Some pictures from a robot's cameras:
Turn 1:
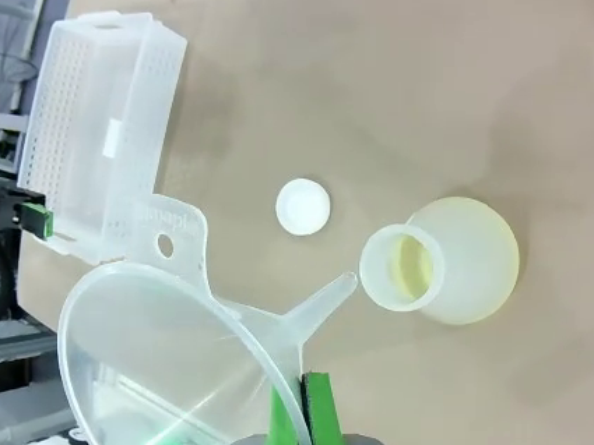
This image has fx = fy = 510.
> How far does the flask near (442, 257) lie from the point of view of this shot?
Roughly 26.1cm
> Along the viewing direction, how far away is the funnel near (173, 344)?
Roughly 16.6cm
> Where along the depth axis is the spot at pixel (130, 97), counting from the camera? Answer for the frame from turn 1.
Roughly 51.4cm
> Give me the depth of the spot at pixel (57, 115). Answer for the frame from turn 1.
Roughly 64.3cm
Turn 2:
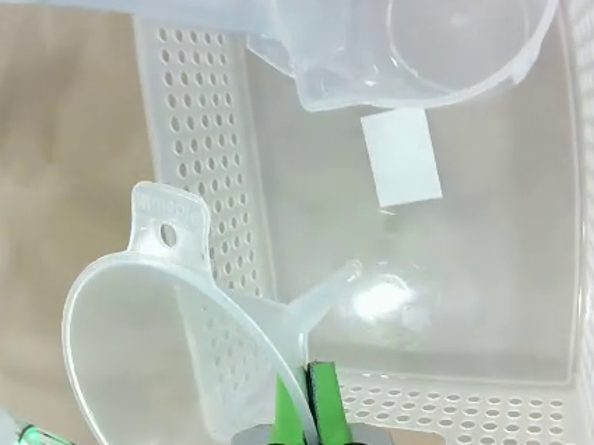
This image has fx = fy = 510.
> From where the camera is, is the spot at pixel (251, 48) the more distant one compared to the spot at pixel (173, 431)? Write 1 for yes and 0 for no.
1
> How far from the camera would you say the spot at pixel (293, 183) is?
Roughly 30.2cm
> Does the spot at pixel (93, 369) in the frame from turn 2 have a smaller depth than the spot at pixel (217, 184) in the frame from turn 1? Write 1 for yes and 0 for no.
1
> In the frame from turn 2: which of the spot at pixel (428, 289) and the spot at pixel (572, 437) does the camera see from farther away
The spot at pixel (428, 289)
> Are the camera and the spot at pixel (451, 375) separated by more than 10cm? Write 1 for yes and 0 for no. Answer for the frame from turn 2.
1
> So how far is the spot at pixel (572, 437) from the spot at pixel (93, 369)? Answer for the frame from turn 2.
Roughly 22.5cm
